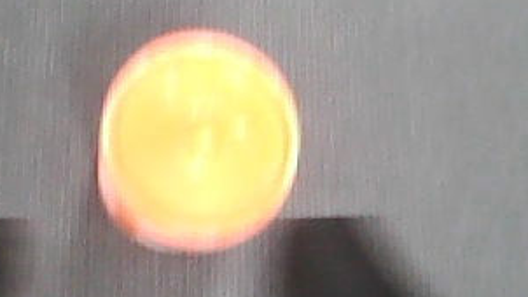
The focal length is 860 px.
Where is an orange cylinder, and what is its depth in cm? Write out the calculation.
Position in the image: (201, 138)
Endpoints: (98, 139), (299, 139)
Size in pixels = 299 - 98 = 201 px
Physical size ~ 4.5 cm
Distance = focal length * physical size / size in pixels = 860 * 4.5 / 201 = 19.3 cm
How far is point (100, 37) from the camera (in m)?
0.273
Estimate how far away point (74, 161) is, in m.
0.263
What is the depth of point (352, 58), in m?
0.274
